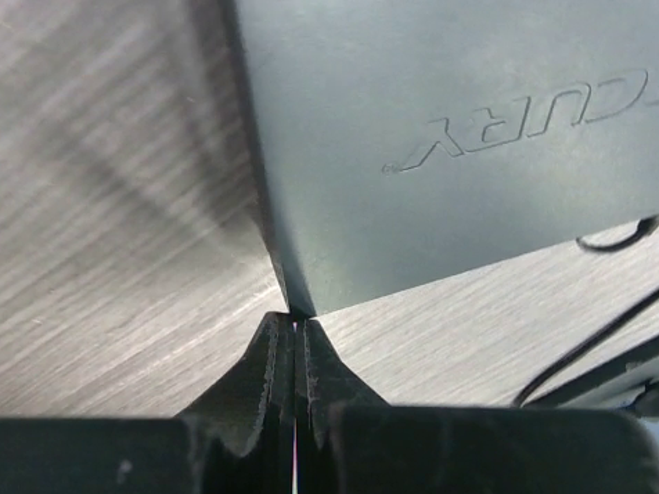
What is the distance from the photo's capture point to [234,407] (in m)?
0.081

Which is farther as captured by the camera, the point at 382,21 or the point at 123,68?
the point at 123,68

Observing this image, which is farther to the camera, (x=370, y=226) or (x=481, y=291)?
(x=481, y=291)

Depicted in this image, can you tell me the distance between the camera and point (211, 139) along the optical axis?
0.406 ft

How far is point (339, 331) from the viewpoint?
203mm

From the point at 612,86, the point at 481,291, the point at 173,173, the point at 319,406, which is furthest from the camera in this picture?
the point at 481,291

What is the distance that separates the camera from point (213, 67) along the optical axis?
112 millimetres

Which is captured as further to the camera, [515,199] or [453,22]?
[515,199]

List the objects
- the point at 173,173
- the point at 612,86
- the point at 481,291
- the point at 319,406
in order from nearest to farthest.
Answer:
the point at 319,406 < the point at 612,86 < the point at 173,173 < the point at 481,291

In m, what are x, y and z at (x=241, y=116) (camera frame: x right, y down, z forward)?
(-0.020, -0.029, 0.122)

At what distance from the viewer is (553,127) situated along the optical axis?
0.109m

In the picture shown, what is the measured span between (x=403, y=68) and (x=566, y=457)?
0.071 m

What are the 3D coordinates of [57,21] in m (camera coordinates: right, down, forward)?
(-0.049, -0.040, 0.095)

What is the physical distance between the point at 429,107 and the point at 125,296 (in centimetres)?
10.1

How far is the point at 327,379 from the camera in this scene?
0.095 metres

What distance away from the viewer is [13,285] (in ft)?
0.443

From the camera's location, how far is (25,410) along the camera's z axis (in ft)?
0.572

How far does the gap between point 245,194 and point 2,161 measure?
56 millimetres

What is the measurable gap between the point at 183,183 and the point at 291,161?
4.2cm

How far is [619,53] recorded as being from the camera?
99mm

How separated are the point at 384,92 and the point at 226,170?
5.3 cm

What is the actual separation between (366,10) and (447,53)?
0.017m

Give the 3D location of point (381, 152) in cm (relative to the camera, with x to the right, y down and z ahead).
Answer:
(1.0, -1.8, 10.2)
